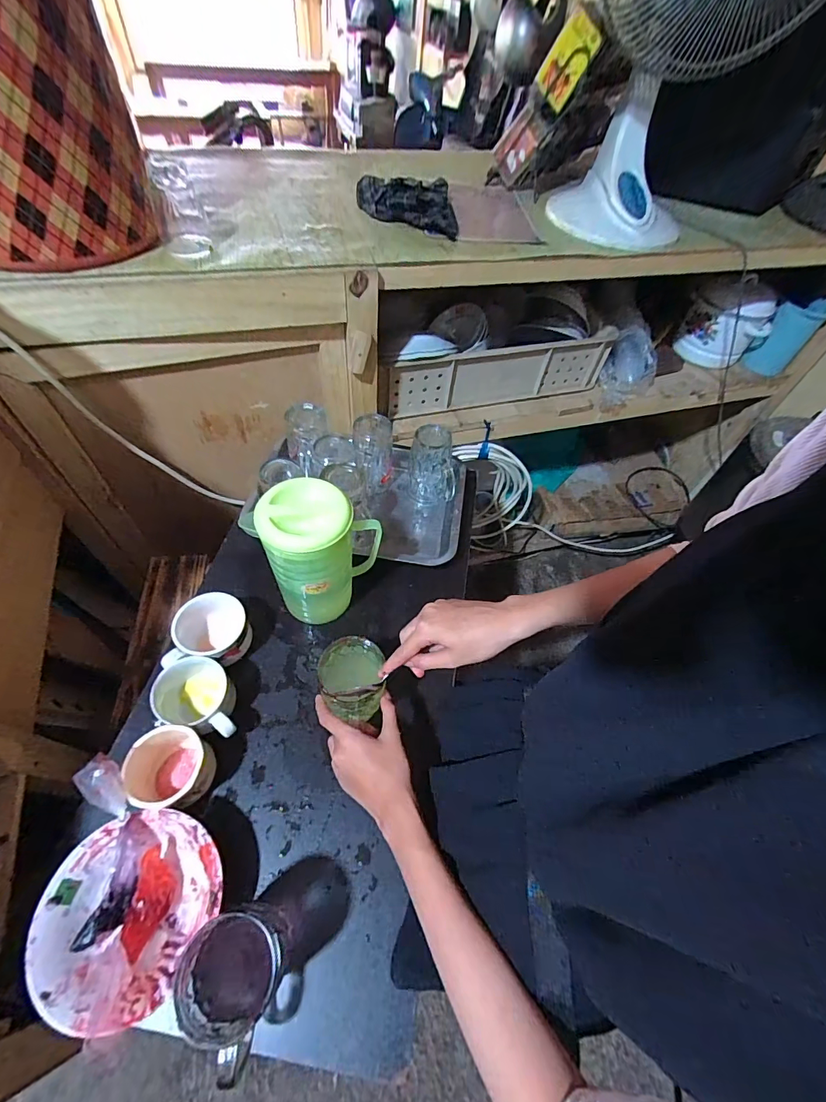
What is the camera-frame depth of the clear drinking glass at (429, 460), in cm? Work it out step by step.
Edge pixels: (429, 424), (434, 505)
True size parallel to the image plane ≈ 14.1 cm
Size in the image = √((434 − 429)² + (505 − 424)²) = 81 px
Focal length ≈ 430 px
Depth = focal length × true size ÷ size in the image = 430 × 14.1 ÷ 81 = 74.9 cm
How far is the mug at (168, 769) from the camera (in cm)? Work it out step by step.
Edge pixels: (120, 767), (216, 766)
True size parallel to the image plane ≈ 10.5 cm
Size in the image = √((216 − 120)² + (767 − 766)²) = 96 px
Depth = focal length × true size ÷ size in the image = 430 × 10.5 ÷ 96 = 47.0 cm
